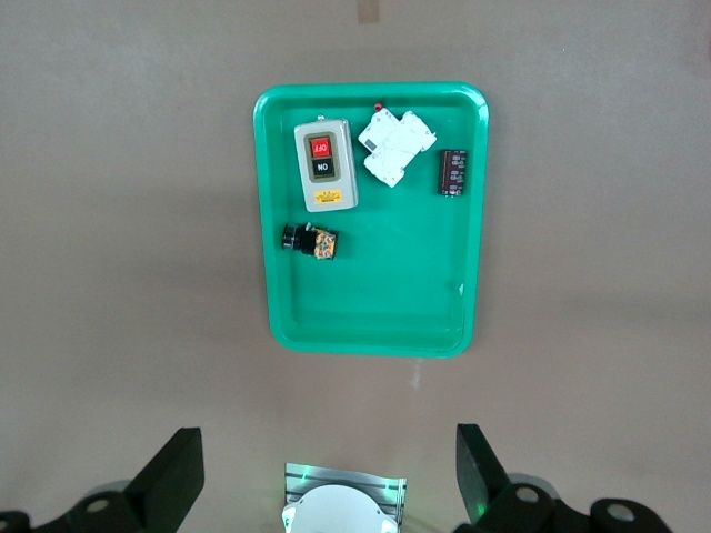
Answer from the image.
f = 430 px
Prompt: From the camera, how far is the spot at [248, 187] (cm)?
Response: 54.3 cm.

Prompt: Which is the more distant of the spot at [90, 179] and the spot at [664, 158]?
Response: The spot at [90, 179].

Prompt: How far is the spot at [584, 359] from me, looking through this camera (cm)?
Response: 56.8 cm.

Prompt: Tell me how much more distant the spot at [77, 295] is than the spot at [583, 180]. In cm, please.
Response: 12.7 cm.

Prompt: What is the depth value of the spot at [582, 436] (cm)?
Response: 60.7 cm.

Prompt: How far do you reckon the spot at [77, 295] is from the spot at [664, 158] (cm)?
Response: 78.6 cm.

